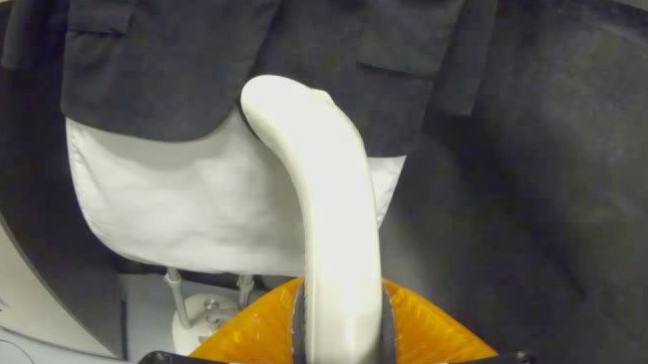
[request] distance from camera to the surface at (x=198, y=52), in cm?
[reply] roughly 16.7 cm
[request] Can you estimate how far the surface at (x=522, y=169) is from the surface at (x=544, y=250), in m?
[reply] roughly 0.111 m
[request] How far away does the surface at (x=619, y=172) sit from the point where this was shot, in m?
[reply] roughly 0.207 m
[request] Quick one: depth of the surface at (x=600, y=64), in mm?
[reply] roughly 195 mm
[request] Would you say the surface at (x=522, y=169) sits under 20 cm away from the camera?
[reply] no
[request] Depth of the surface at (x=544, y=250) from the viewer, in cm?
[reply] roughly 28.8 cm
